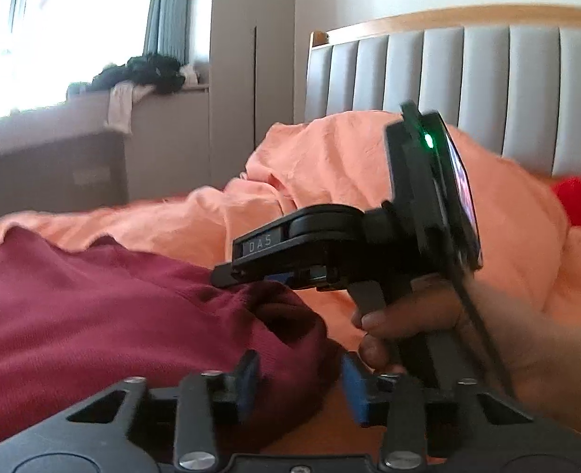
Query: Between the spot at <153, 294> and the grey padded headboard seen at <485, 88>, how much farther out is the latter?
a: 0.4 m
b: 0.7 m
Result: b: 0.7 m
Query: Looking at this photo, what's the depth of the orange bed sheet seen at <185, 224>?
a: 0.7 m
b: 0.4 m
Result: b: 0.4 m
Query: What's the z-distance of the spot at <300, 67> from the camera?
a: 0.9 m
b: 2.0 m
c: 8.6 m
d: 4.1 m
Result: b: 2.0 m
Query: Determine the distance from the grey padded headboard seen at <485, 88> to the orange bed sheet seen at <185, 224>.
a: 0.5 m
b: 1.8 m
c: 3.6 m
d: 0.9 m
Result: d: 0.9 m
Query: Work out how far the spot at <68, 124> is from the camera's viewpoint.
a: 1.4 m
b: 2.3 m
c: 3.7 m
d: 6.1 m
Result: a: 1.4 m
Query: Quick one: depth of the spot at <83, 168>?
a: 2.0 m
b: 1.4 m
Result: a: 2.0 m
